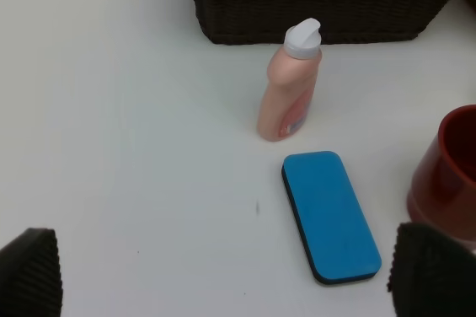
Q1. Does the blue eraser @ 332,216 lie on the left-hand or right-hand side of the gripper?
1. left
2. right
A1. 2.

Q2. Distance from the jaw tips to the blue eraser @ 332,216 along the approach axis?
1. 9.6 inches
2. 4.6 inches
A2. 1.

